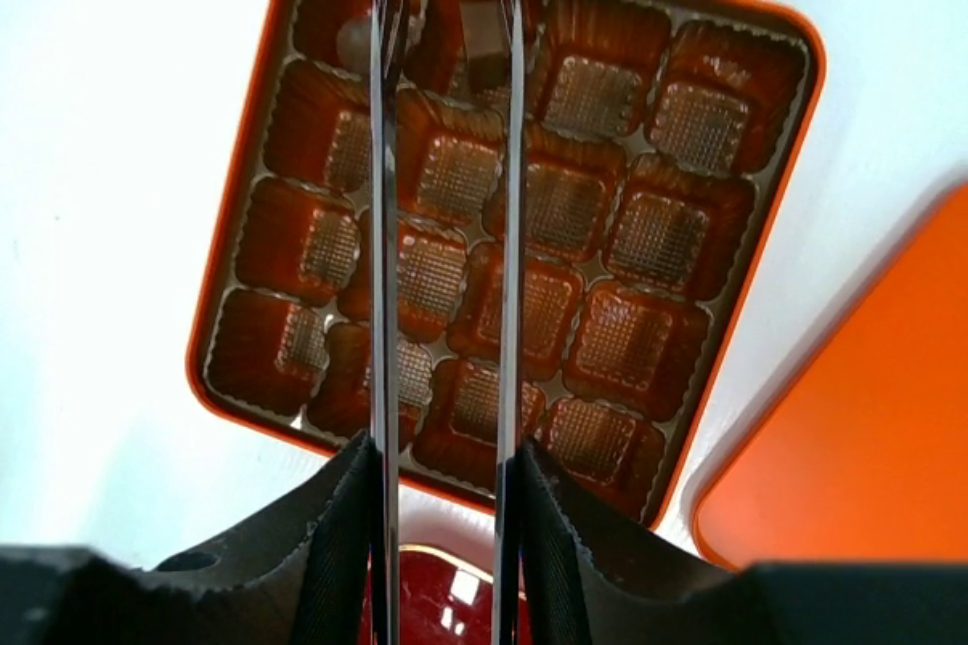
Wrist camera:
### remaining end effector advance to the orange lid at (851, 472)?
0.047 meters more.

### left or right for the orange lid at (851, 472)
From what I can see, right.

